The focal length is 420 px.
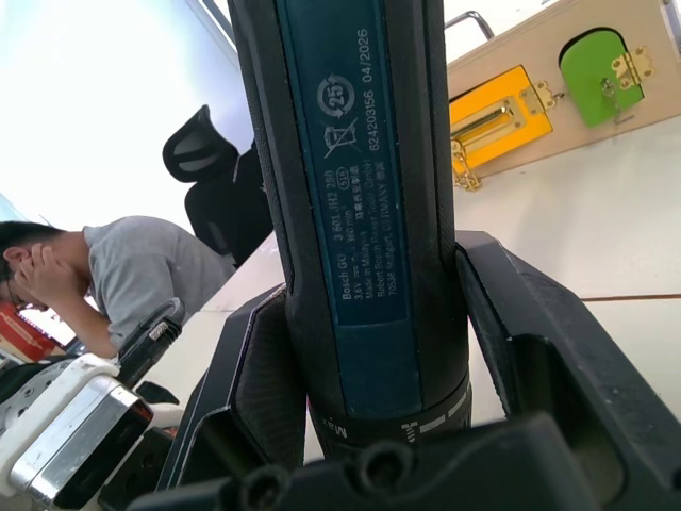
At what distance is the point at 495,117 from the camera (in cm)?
38.9

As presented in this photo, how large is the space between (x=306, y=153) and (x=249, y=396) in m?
0.037

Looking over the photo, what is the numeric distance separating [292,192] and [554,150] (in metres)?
0.393

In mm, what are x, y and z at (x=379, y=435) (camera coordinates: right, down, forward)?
(7, 35, 79)

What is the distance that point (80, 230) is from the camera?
0.953m

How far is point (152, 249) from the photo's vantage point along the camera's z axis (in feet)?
3.055

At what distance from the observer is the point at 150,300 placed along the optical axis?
911 mm

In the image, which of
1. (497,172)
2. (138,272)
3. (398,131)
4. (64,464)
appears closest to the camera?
(398,131)

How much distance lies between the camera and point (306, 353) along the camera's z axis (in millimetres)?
77

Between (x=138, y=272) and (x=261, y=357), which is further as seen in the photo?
(x=138, y=272)

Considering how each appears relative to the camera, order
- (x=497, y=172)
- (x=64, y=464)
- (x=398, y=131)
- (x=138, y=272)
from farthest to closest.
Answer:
(x=138, y=272), (x=497, y=172), (x=64, y=464), (x=398, y=131)

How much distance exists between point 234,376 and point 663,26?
0.376 m

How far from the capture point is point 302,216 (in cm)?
6.5

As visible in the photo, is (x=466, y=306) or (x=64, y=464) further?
(x=64, y=464)

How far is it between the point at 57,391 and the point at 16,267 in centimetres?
95.8

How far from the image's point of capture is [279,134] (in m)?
0.062

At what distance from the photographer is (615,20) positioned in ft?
0.989

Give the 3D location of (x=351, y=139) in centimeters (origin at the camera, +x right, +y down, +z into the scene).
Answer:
(0.2, -1.6, 6.1)

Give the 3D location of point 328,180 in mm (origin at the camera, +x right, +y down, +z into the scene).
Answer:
(-2, -11, 62)

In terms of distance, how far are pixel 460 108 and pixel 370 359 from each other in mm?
372

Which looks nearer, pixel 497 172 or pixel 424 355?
pixel 424 355

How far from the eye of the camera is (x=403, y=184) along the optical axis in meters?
0.063

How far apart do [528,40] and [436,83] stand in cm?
34.6
